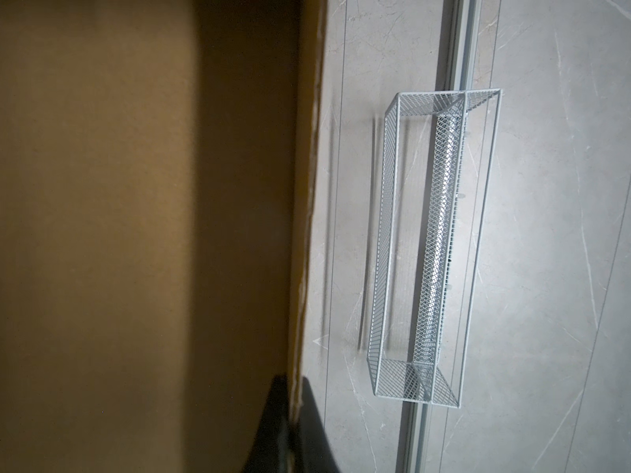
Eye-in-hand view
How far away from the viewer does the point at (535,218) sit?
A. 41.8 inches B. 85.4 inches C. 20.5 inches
C
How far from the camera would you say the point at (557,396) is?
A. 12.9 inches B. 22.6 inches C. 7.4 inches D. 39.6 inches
B
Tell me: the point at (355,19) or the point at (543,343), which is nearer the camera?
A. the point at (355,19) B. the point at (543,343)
A
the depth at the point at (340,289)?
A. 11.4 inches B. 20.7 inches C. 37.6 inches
B
